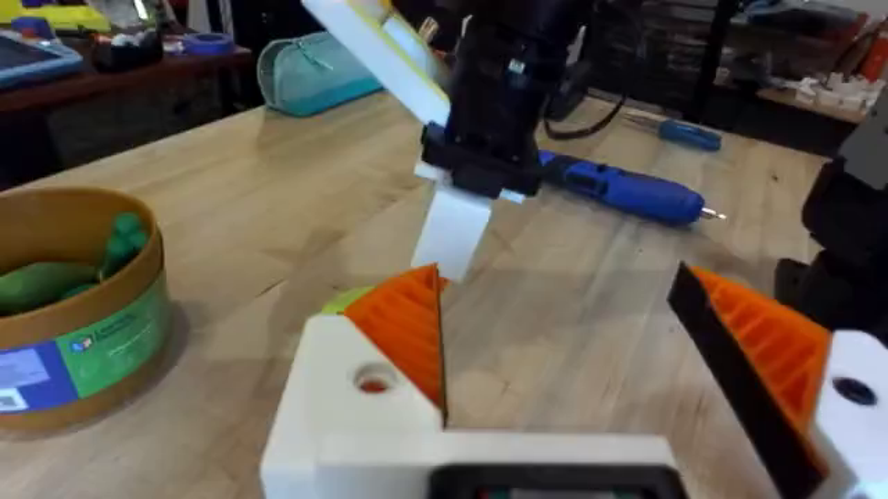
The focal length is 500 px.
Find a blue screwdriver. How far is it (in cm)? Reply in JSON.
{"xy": [619, 187], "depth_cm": 57.0}
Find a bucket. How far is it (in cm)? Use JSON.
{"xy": [77, 312], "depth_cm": 25.9}
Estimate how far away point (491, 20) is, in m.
0.248
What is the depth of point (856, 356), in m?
0.117
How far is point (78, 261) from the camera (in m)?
0.349
